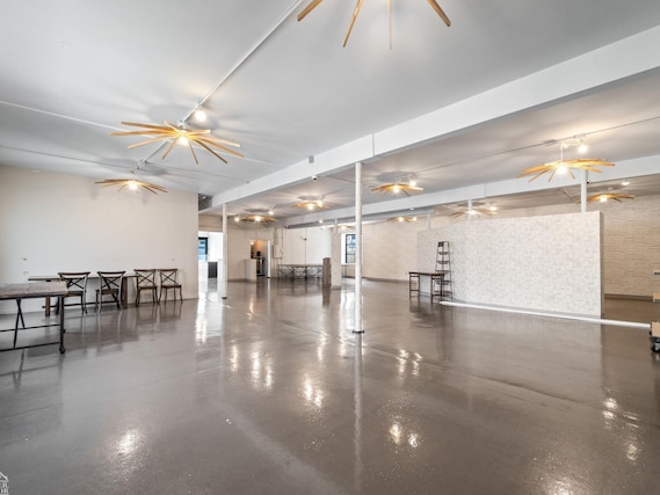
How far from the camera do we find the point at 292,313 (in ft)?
22.9

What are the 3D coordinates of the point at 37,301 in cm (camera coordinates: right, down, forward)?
(-689, 129, 749)

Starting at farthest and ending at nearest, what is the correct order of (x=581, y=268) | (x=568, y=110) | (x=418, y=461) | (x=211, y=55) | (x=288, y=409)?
(x=581, y=268) → (x=568, y=110) → (x=211, y=55) → (x=288, y=409) → (x=418, y=461)

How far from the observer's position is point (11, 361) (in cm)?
394

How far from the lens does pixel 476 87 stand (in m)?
3.75

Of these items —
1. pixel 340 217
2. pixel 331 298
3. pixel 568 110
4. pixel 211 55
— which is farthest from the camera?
pixel 340 217

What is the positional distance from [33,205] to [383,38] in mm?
8991

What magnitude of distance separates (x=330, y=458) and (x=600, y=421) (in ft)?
7.15

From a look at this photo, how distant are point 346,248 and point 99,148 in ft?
46.3

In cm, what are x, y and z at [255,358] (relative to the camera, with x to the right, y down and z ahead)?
(-93, 142, 391)

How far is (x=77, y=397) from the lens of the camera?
2910mm

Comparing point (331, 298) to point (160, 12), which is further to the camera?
point (331, 298)

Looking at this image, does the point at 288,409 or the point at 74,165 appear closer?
the point at 288,409

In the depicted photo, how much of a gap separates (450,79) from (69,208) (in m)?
9.28

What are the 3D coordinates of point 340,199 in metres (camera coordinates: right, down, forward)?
(0.42, -1.79, 11.44)

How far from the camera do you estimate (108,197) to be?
853 cm

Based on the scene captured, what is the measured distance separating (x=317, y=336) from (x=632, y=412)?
12.2 feet

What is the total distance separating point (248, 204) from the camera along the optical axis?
12066mm

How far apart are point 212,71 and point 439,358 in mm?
4435

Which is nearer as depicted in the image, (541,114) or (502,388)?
(502,388)

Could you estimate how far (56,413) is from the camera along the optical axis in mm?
2610

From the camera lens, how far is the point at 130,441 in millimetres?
2182

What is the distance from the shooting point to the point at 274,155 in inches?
260
